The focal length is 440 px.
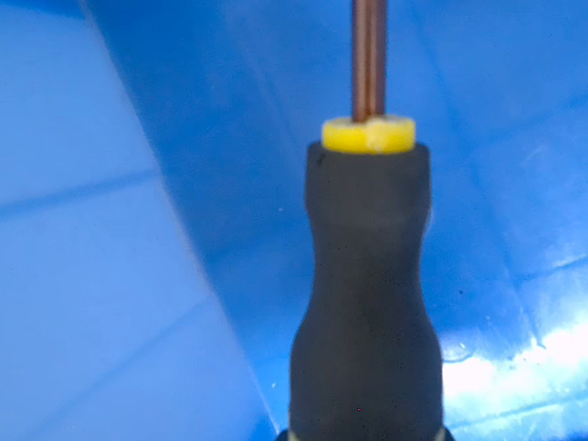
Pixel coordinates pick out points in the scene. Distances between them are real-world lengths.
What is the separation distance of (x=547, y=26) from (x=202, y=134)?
0.095 m

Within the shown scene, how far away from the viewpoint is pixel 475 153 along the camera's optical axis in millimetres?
107

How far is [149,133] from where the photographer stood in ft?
0.449

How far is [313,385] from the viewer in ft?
0.240

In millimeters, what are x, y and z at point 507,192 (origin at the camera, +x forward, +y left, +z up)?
(107, -56, 6)

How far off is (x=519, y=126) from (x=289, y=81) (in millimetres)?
61

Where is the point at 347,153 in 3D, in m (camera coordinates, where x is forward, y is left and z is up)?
(0.070, -0.009, 0.010)

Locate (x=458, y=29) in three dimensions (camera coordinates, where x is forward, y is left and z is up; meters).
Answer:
(0.100, -0.040, 0.043)

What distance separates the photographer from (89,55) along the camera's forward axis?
128mm

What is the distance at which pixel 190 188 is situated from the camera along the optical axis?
0.138 m

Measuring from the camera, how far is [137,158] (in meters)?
0.134

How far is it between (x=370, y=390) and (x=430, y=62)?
7.4 centimetres

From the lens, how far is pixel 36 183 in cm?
11.0

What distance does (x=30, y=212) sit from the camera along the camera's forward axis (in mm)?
108

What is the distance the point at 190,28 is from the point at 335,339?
92 mm

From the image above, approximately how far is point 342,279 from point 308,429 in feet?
0.077

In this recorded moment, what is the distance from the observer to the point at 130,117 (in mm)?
135
